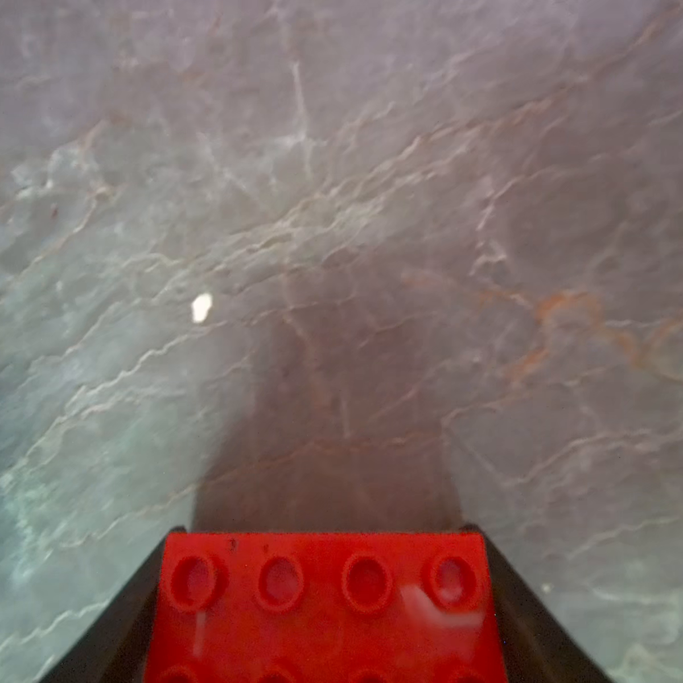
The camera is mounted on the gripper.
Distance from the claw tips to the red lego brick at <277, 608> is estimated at 0.029 m.
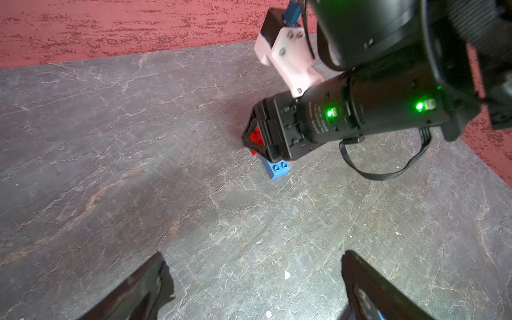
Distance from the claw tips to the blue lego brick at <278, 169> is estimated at 0.209 m.
